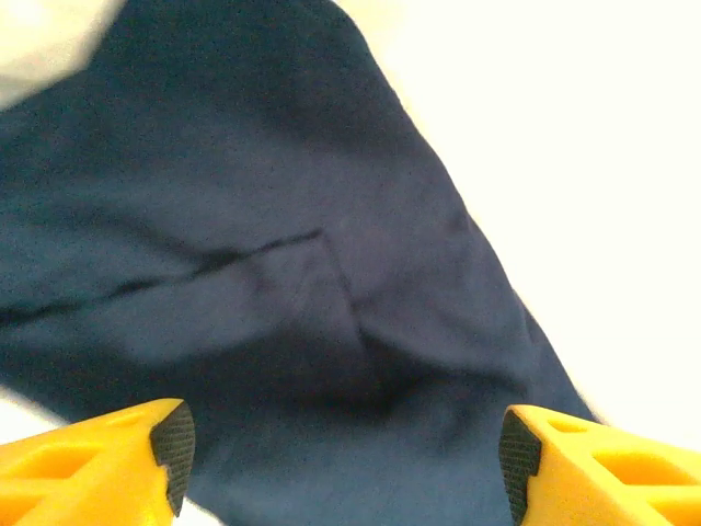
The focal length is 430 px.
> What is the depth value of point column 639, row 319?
22.4 cm.
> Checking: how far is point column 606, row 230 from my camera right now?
21.2 cm.
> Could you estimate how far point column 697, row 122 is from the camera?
21.2 cm.
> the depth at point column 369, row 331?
19.0 cm.
